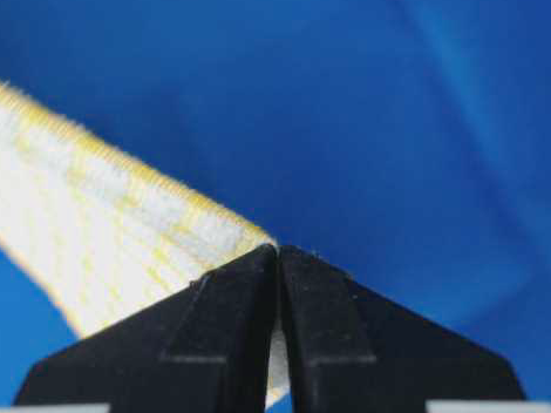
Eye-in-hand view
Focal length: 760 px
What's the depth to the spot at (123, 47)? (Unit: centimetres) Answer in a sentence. The spot at (123, 47) appears at a camera distance of 33.8 cm.
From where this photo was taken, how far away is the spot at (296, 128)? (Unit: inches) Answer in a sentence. The estimated depth of the spot at (296, 128) from the camera is 12.6 in.
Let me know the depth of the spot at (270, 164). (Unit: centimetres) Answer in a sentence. From the viewpoint of this photo, the spot at (270, 164) is 31.5 cm away.
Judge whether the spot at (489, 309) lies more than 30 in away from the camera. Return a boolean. false
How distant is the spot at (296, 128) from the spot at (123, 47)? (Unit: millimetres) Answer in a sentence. The direct distance between the spot at (123, 47) and the spot at (296, 128) works out to 86 mm.
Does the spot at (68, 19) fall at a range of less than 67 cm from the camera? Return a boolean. true
